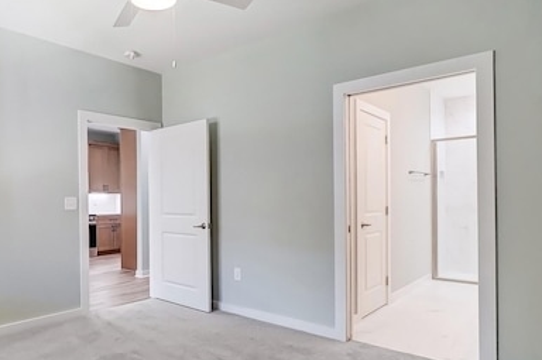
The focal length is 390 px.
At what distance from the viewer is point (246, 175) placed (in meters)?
3.98

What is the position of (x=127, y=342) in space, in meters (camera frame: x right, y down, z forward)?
(-1.19, 1.35, 3.00)

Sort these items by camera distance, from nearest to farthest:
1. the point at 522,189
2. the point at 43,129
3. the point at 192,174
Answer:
the point at 522,189 → the point at 43,129 → the point at 192,174

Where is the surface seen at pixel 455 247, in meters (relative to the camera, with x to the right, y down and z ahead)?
(2.56, 0.99, 6.10)

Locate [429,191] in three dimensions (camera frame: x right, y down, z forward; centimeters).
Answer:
(224, 19, 621)

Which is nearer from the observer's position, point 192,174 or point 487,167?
point 487,167

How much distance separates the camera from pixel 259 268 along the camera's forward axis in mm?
3851

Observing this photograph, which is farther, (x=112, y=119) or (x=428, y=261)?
(x=428, y=261)

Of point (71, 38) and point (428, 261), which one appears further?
point (428, 261)

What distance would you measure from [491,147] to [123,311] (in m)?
3.52

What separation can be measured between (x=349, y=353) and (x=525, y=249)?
135 centimetres

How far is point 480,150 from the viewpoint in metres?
2.86

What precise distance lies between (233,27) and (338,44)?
919mm

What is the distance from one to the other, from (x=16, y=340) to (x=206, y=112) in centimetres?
289

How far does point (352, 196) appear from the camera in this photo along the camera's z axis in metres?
3.51

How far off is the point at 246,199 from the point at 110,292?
89.3 inches

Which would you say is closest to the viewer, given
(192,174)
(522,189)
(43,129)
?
(522,189)

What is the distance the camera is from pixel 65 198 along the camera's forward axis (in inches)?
143

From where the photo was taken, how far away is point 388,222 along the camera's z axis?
180 inches

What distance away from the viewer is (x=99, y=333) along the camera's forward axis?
3.17 metres

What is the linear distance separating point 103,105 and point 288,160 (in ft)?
6.82

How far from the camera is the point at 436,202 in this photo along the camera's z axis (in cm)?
627

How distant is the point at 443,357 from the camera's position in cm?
308
